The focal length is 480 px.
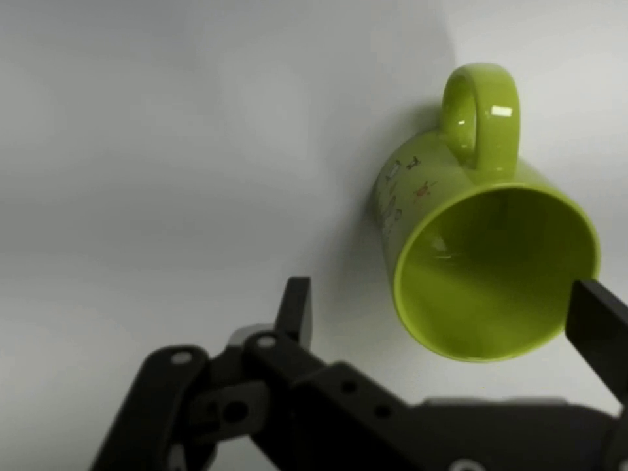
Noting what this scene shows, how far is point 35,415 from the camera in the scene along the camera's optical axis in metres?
0.358

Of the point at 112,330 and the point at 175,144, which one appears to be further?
the point at 112,330

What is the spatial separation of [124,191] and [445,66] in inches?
7.36

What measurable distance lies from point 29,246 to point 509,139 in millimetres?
270

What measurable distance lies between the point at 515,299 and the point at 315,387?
0.165 metres

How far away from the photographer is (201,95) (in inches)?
9.95

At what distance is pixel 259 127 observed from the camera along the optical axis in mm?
259

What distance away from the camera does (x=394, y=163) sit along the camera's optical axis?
0.249 meters

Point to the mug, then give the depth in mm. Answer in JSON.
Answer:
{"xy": [493, 261], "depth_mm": 251}

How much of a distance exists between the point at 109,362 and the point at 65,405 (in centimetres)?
5.4

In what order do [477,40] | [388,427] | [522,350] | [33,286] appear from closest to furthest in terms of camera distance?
[388,427] → [522,350] → [477,40] → [33,286]

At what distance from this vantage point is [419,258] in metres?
0.269

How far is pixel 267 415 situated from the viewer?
118 mm

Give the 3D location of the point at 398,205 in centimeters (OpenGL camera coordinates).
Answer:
(3.8, 1.4, -21.2)

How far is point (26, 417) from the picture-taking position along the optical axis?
0.358 m

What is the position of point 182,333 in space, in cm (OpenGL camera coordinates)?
(-8.5, -6.5, -32.2)

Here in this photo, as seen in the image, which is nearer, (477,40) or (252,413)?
(252,413)

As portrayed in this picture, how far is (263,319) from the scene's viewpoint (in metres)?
0.317
